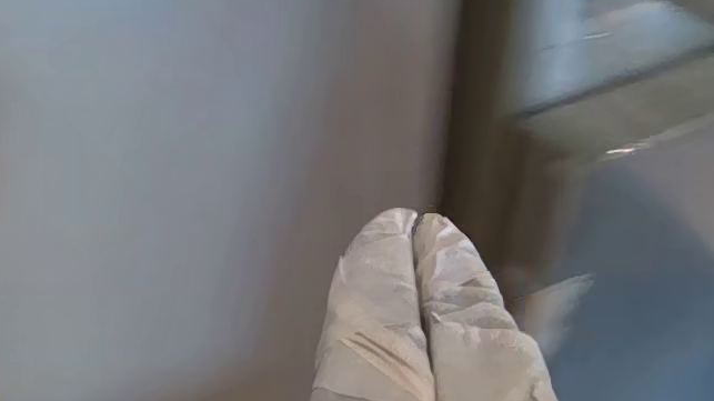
distance camera the spot at pixel (x=198, y=224) Answer: Its depth is about 33.2 centimeters.
For my depth test, please say which of the spot at pixel (x=465, y=16) and the spot at pixel (x=217, y=29) is the farther object. Answer: It would be the spot at pixel (x=465, y=16).
The spot at pixel (x=671, y=41) is how far from the camera? Answer: I'd estimate 45.5 centimeters.
Which object, the spot at pixel (x=490, y=70) or the spot at pixel (x=184, y=83), has more distance to the camera? Answer: I'd go with the spot at pixel (x=490, y=70).
Estimate the camera's range to the spot at pixel (x=352, y=201). Answer: Depth: 38.3 centimeters.
Distance between the spot at pixel (x=490, y=70) and the spot at pixel (x=671, y=41) please Answer: Approximately 14.1 centimeters.
